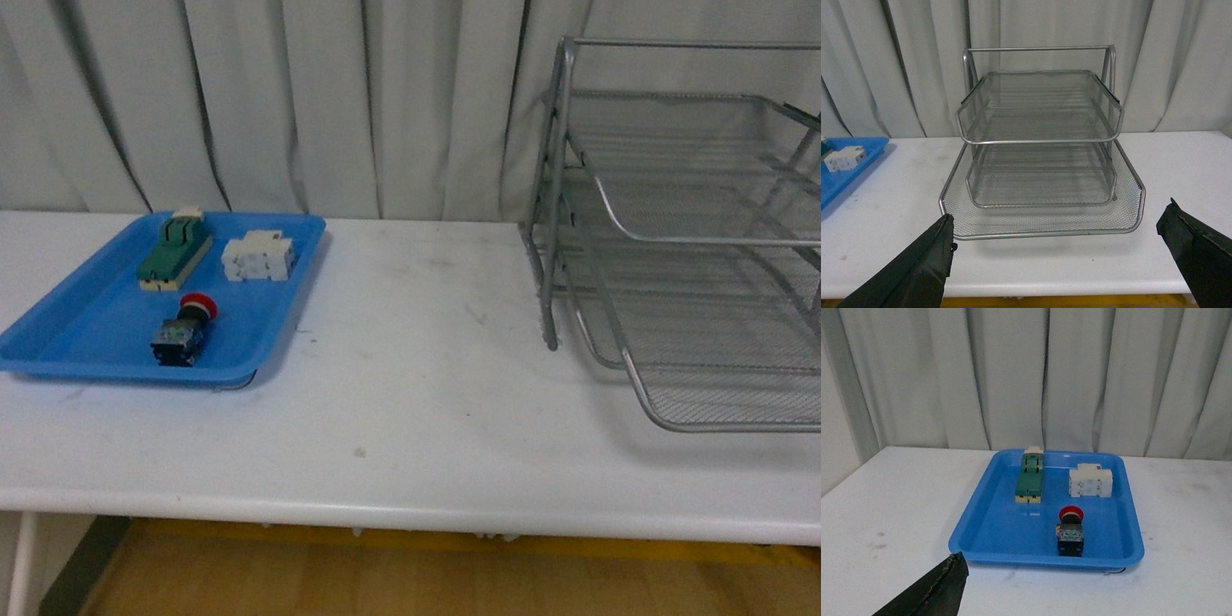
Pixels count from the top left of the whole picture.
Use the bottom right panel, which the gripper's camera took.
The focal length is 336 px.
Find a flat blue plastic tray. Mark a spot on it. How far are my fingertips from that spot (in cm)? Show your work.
Where the fingertips would meet: at (1095, 557), depth ≈ 10.2 cm
Flat blue plastic tray: at (1008, 532), depth ≈ 50.9 cm
Forward = object depth − fingertip depth = 50.9 − 10.2 = 40.7 cm
Right of the fingertips ≈ -9.7 cm
Down from the fingertips ≈ 4.8 cm
Straight-line distance = √(forward² + right² + down²) = √(40.7² + (-9.7)² + 4.8²) = 42.1 cm
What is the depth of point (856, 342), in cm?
61.2
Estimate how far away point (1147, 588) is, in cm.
42.9
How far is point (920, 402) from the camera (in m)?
0.68
